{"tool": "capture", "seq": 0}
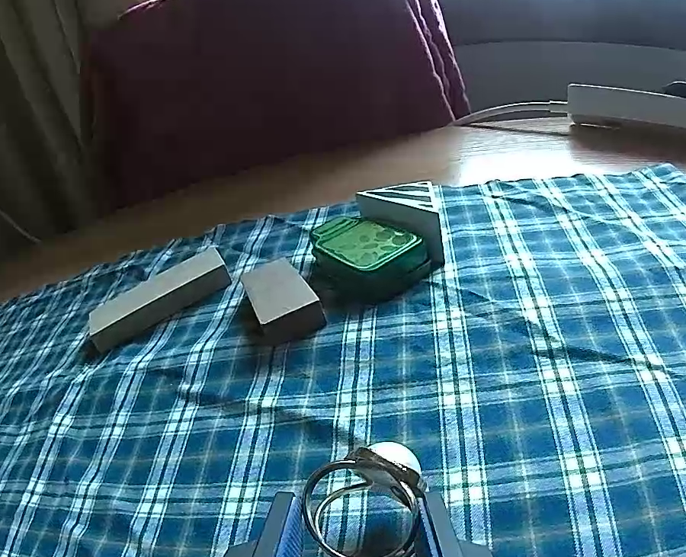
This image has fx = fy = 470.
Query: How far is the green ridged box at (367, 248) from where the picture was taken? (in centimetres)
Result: ~23.8cm.
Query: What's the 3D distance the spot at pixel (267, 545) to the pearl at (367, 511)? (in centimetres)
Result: ~5.5cm.
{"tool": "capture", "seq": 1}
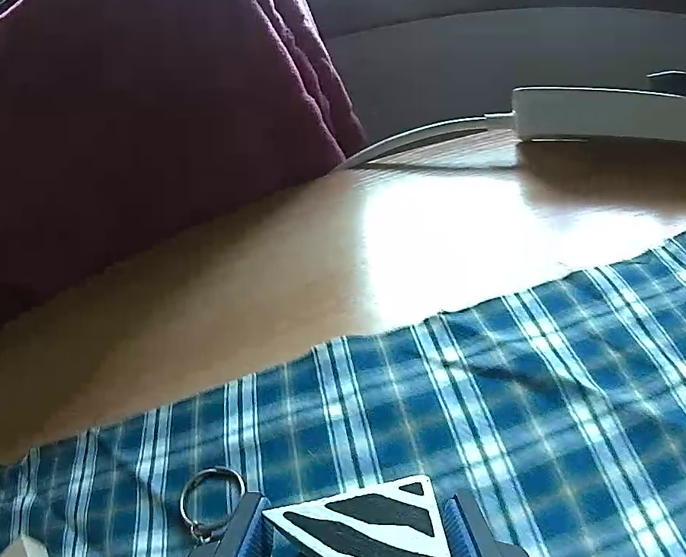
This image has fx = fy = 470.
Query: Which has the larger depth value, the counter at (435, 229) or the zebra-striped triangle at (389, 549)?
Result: The counter.
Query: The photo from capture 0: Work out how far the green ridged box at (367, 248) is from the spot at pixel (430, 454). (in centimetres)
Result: ~11.8cm.
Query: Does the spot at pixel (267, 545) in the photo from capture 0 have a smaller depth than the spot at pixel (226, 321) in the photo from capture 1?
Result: Yes.
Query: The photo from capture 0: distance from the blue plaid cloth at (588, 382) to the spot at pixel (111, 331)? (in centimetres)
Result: ~24.9cm.
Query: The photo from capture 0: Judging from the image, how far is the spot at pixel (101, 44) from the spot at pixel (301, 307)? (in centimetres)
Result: ~56.9cm.
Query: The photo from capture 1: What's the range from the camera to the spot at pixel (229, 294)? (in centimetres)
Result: ~25.0cm.
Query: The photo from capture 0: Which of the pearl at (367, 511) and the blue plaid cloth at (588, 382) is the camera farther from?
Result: The blue plaid cloth.
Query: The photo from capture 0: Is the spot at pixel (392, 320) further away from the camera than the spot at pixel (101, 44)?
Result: No.
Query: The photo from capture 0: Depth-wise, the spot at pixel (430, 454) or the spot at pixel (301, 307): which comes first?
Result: The spot at pixel (430, 454).
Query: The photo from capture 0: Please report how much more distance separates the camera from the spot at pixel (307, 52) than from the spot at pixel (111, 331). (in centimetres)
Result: ~21.6cm.
